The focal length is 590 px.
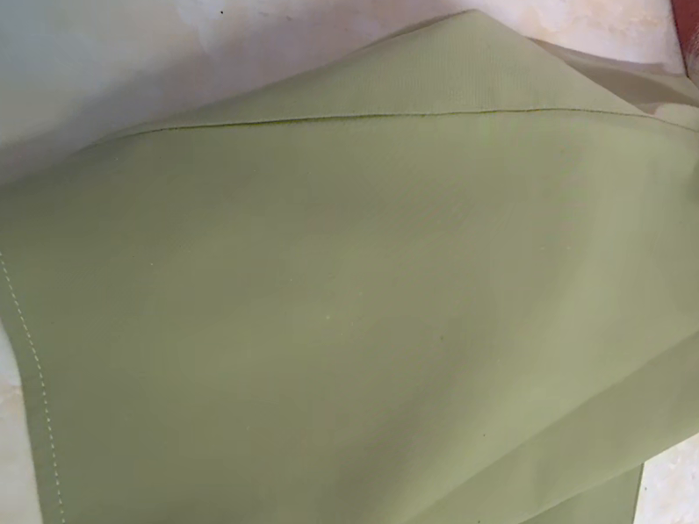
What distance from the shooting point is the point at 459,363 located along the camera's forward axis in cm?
28.0

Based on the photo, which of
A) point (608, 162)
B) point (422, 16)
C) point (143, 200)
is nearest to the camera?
point (143, 200)

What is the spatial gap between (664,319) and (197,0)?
0.959 ft

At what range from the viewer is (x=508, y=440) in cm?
29.2

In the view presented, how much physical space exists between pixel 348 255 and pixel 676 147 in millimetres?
206

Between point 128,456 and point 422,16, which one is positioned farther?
point 422,16

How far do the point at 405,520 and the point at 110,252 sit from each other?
16.1cm

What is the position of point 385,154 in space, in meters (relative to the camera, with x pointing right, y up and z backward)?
(0.019, 0.046, -0.278)

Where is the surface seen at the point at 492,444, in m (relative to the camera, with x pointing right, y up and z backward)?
(0.072, -0.086, -0.286)

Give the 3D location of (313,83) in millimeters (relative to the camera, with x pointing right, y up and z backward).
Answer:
(-13, 76, -282)

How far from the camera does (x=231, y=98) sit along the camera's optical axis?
288 millimetres

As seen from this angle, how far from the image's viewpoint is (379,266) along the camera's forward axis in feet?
0.910

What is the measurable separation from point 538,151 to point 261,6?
150mm

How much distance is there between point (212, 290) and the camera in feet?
0.869

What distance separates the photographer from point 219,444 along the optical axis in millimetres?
266

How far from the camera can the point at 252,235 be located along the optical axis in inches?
10.53

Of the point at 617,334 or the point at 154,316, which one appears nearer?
the point at 154,316

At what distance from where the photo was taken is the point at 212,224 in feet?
0.868

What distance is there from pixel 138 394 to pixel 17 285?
2.20 inches

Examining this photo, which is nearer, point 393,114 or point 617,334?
point 393,114

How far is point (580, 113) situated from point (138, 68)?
8.16 inches

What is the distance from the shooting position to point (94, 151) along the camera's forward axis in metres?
0.269

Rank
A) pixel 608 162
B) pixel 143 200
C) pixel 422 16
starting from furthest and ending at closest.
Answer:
pixel 422 16 > pixel 608 162 > pixel 143 200
